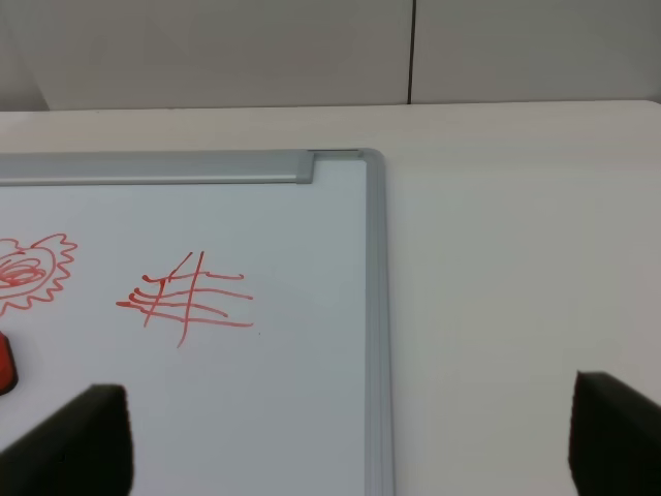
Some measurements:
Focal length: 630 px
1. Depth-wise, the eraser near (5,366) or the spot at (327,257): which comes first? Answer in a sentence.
Of the eraser near (5,366) and the spot at (327,257), the shallower in depth is the eraser near (5,366).
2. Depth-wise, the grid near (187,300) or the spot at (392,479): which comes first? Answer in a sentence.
Of the grid near (187,300) and the spot at (392,479), the shallower in depth is the spot at (392,479).
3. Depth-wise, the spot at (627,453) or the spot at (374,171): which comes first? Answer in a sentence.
Of the spot at (627,453) and the spot at (374,171), the shallower in depth is the spot at (627,453).
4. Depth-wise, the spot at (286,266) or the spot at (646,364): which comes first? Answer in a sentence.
Of the spot at (286,266) and the spot at (646,364), the shallower in depth is the spot at (646,364).
